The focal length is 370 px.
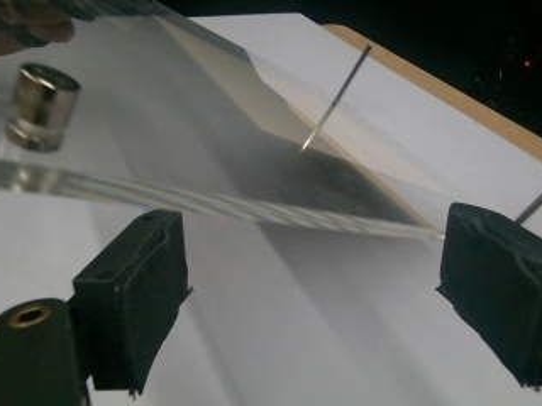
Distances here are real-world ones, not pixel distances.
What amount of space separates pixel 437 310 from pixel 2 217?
28.7 cm

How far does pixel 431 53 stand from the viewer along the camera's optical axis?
61.32 inches

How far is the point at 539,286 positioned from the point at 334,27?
0.71 meters

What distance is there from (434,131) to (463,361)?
0.26m

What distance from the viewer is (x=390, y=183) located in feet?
1.04

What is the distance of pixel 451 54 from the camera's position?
1582mm

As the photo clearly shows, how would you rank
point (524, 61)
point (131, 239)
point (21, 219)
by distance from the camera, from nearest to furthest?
point (131, 239), point (21, 219), point (524, 61)

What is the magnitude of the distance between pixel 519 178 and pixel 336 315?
253mm

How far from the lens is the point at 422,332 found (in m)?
0.21

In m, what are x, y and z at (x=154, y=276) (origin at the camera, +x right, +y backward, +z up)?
(-0.024, -0.076, -0.015)

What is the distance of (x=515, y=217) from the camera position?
30.1 cm

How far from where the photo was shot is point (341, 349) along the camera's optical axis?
20.1cm

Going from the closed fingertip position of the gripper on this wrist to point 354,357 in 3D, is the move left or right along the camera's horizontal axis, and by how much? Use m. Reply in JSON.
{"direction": "right", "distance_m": 0.034}

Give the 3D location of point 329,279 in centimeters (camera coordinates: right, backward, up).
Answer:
(3.8, -23.5, -4.9)

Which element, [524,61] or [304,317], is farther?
[524,61]

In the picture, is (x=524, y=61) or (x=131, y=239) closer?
(x=131, y=239)

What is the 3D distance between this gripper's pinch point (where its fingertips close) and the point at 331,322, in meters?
0.12

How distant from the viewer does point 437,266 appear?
0.829ft

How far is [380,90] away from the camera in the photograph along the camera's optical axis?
45.7 cm

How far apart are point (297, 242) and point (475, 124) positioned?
296mm

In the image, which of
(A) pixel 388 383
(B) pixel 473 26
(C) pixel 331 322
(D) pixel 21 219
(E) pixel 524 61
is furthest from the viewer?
(E) pixel 524 61

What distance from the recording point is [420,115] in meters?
0.42

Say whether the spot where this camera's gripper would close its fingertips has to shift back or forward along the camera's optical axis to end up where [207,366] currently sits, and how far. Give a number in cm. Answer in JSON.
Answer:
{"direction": "forward", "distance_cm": 7.6}

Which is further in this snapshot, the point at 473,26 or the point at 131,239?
the point at 473,26

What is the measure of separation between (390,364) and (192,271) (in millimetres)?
126

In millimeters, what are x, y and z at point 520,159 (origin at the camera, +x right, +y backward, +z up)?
(258, -370, 44)

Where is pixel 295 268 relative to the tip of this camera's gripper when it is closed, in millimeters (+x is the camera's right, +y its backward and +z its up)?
(4, -127, -36)
